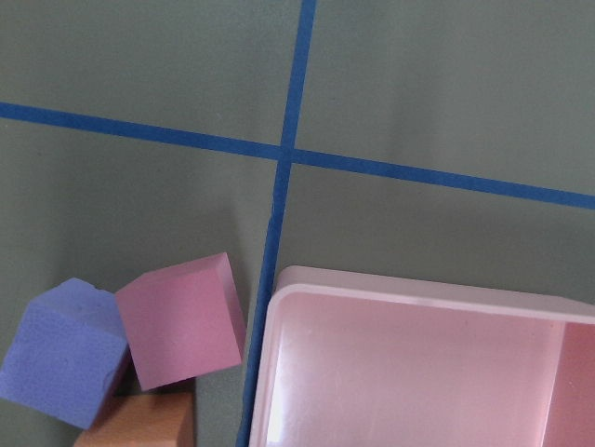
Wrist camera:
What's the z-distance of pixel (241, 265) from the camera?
Maybe 0.31 meters.
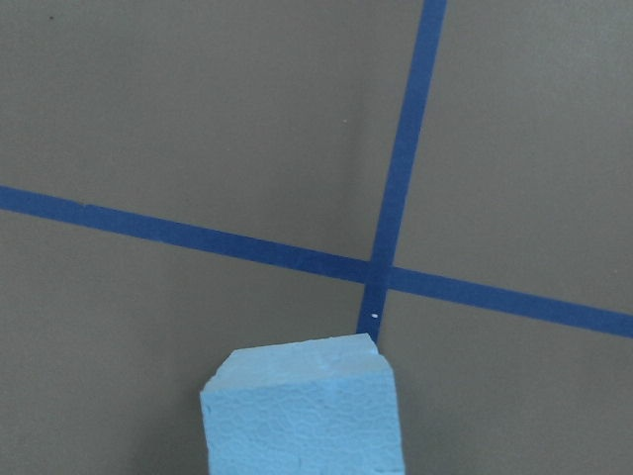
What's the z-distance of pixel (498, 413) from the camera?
Maybe 0.20 meters.
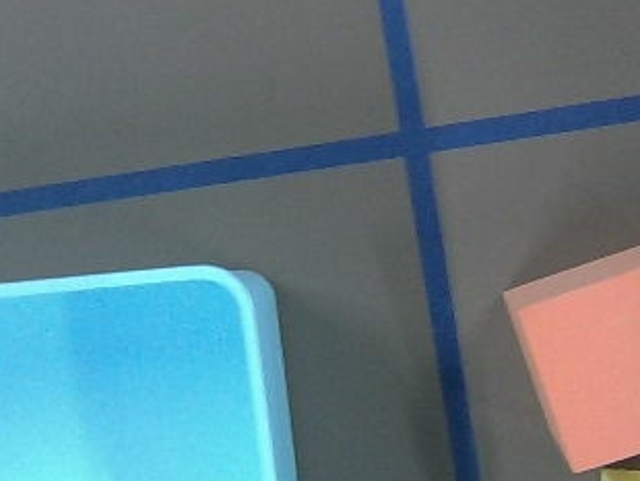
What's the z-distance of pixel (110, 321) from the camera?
Maybe 0.40 meters.
